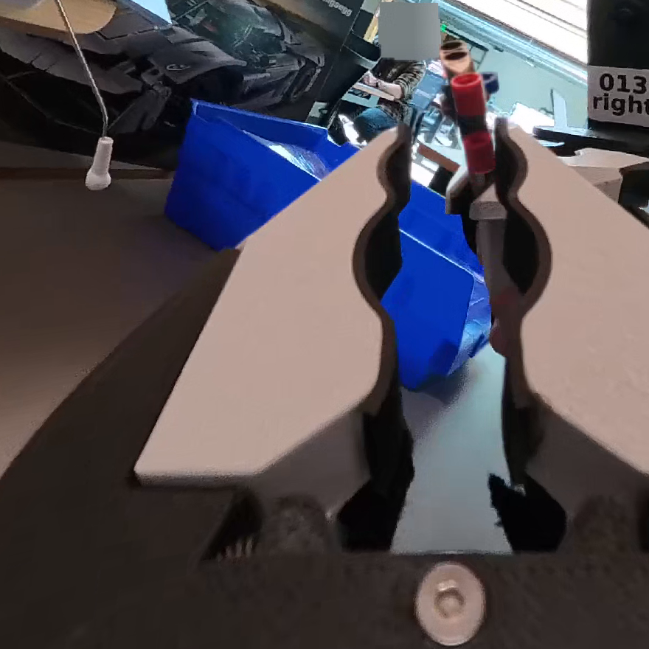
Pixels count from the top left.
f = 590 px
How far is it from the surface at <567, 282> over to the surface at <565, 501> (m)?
It's about 0.029 meters.

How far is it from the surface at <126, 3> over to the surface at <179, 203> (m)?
It's about 0.232 meters.

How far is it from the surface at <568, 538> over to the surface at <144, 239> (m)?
It's about 0.464 meters.

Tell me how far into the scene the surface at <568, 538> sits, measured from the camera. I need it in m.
Looks like 0.059 meters.

